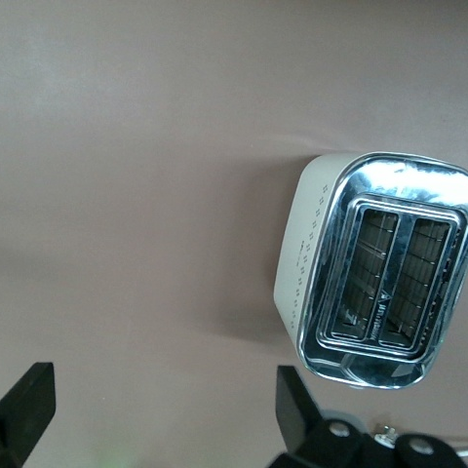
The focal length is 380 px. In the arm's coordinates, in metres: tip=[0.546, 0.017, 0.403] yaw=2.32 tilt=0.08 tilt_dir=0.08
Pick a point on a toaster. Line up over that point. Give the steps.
Toaster: pixel (380, 234)
Where the gripper would land: (196, 227)
Gap right in the picture ≈ 0.197 m
Gap up in the picture ≈ 0.016 m
Picture right, in the arm's axes = (cos(yaw), sin(yaw)) = (cos(2.32), sin(2.32)) = (-0.681, 0.732)
Picture up, in the arm's axes = (-sin(yaw), cos(yaw)) = (-0.732, -0.681)
Move = gap right · picture right + gap up · picture up = 0.197 · (-0.681, 0.732) + 0.016 · (-0.732, -0.681) = (-0.146, 0.133) m
New position = tip + move = (0.546, 0.017) + (-0.146, 0.133) = (0.400, 0.150) m
Distance to move = √((-0.146)² + 0.133²) = 0.197 m
Already lined up (within 0.02 m)? 0.197 ≥ 0.02, so no
